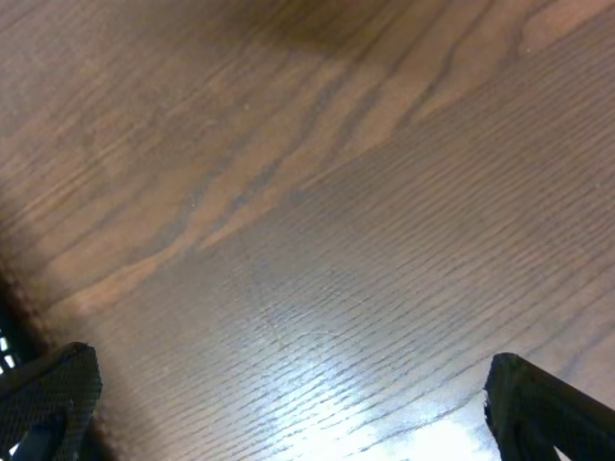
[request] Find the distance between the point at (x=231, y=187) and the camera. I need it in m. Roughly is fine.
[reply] 0.26 m
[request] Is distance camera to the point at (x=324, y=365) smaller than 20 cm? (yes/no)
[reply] no
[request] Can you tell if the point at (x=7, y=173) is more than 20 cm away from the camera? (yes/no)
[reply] yes
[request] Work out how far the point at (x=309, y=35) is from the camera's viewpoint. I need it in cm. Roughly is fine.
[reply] 24 cm
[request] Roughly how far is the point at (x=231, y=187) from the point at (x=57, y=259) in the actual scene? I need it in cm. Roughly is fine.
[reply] 13 cm
